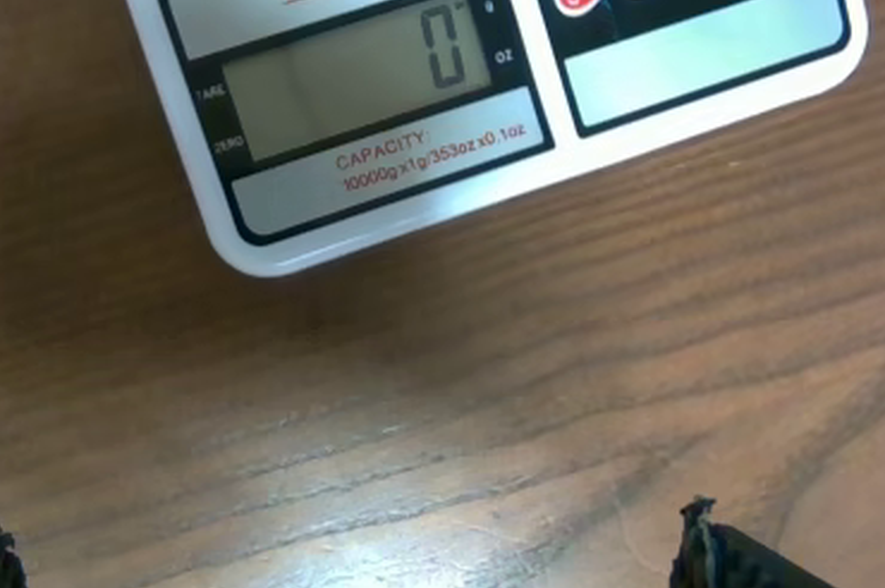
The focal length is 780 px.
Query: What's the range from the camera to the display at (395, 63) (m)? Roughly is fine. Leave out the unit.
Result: 0.16
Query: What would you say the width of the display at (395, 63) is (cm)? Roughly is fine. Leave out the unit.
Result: 2
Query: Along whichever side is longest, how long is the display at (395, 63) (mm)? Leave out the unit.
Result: 51
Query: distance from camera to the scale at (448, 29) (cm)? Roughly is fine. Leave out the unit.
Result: 16
